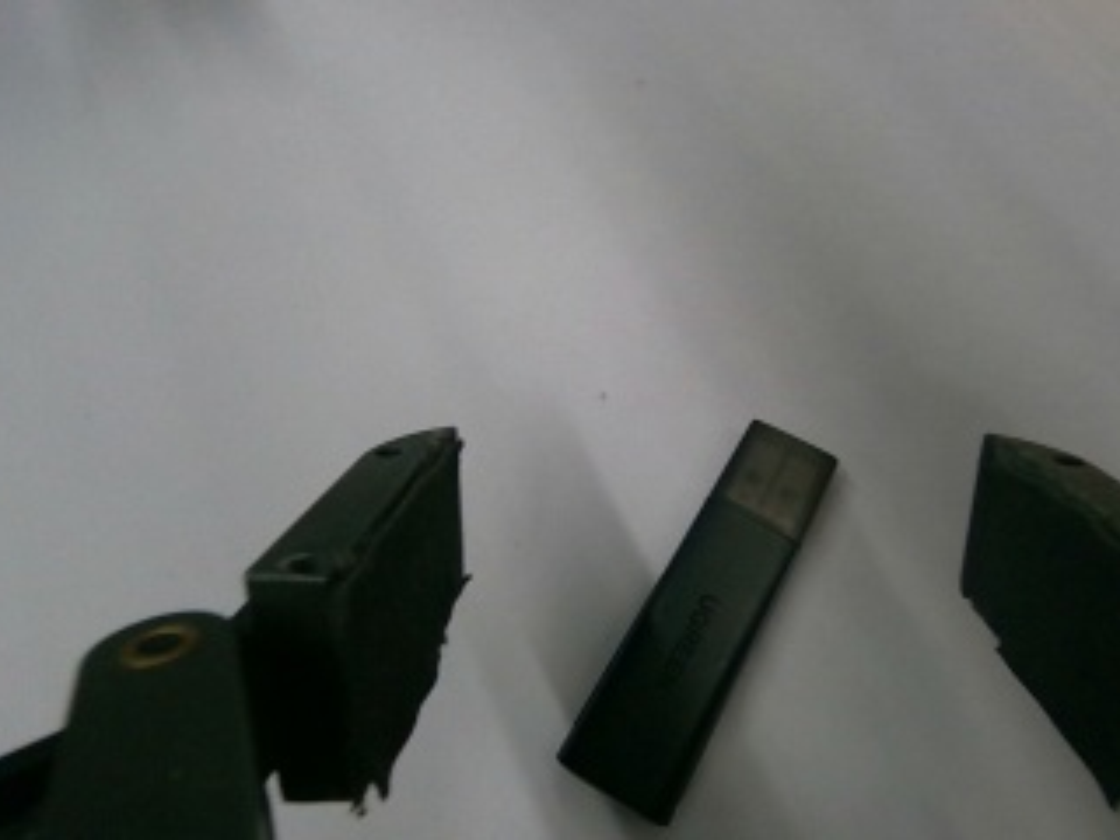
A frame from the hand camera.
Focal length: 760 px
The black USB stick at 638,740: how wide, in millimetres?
17 millimetres
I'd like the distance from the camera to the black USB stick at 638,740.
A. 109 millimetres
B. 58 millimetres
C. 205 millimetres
A.
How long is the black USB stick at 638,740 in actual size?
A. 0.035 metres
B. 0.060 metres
B.
